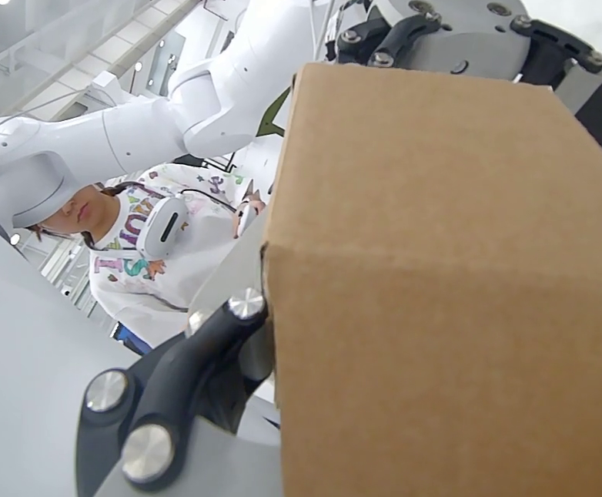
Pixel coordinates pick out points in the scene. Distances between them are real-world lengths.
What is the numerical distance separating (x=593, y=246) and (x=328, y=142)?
5.7 cm

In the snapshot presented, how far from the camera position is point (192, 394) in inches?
2.90

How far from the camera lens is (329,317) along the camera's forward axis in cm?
6.2

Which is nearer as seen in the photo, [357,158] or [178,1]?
[357,158]

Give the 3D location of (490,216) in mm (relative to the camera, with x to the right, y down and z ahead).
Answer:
(36, -6, 68)

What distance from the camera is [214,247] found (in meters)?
0.90

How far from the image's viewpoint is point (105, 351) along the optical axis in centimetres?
45.0

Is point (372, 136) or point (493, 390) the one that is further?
point (372, 136)

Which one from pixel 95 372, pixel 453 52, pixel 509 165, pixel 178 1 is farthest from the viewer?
pixel 178 1

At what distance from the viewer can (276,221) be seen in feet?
0.22

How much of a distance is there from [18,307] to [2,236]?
96mm

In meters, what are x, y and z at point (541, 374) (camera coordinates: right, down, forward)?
(0.039, 0.020, 0.059)

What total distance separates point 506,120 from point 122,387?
11.2 centimetres

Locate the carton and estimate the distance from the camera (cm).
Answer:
(479,300), 6.0 cm

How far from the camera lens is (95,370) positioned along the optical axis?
42.8 cm

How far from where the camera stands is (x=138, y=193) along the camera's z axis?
898 mm

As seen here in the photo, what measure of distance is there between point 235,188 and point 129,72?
5.96 meters

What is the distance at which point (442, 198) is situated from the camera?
72mm
